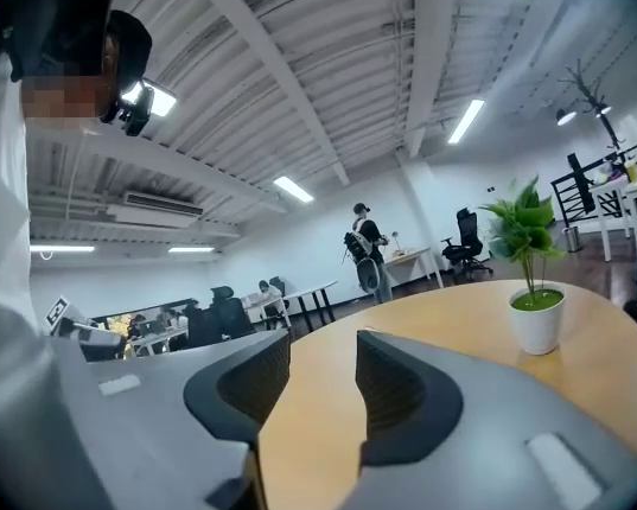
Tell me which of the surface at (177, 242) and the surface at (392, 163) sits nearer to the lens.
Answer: The surface at (392, 163)
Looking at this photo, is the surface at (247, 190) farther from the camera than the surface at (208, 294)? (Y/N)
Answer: N
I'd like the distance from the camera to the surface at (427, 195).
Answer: Approx. 3.48 meters
